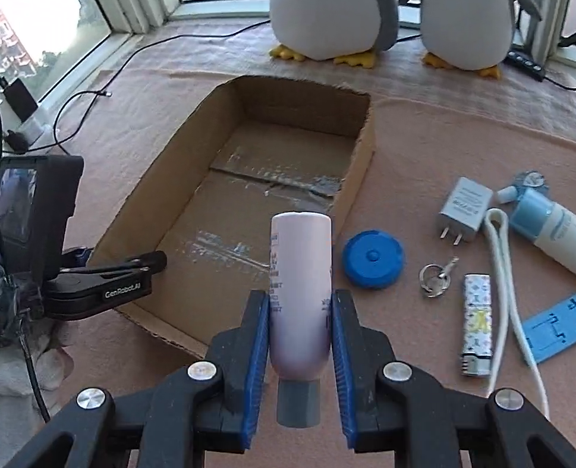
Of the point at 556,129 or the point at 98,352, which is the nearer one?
the point at 98,352

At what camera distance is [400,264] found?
27.9 cm

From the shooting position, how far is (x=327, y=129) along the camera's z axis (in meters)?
0.368

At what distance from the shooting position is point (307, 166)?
0.353 meters

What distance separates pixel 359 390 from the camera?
2.92 inches

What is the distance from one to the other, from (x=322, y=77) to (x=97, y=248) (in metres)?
0.334

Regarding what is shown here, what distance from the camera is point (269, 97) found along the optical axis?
37.1cm

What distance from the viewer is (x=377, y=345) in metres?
0.094

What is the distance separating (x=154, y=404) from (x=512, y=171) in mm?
361

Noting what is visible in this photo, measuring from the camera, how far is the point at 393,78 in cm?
41.2

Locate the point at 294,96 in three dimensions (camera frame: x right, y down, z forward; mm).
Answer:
(6, -139, 354)

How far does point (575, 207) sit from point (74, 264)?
0.464 metres

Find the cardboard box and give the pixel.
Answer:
(360, 175)

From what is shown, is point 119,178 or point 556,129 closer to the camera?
point 556,129

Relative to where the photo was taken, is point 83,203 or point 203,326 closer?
point 203,326

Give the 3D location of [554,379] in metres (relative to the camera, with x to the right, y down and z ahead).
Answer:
(0.202, 0.117, 0.211)

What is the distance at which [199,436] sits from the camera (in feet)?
0.218

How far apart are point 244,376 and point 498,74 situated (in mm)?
470
